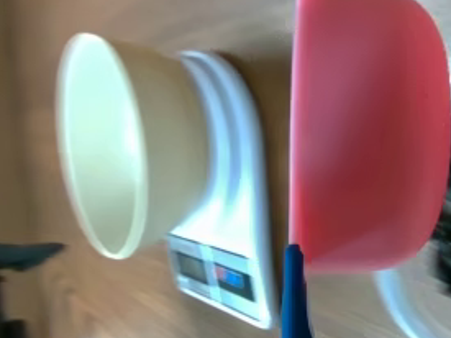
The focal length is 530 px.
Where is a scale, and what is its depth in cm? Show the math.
Pixel: (218, 243)
Endpoints: (208, 53), (223, 310)
Size in the image = √((223 - 208)² + (310 - 53)²) = 257 px
True size ≈ 21.6 cm
Depth = focal length × true size / size in the image = 530 × 21.6 / 257 = 44.5 cm
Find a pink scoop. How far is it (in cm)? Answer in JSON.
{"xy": [371, 73], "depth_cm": 11.5}
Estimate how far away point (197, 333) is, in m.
0.551
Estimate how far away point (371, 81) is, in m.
0.115
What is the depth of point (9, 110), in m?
1.033
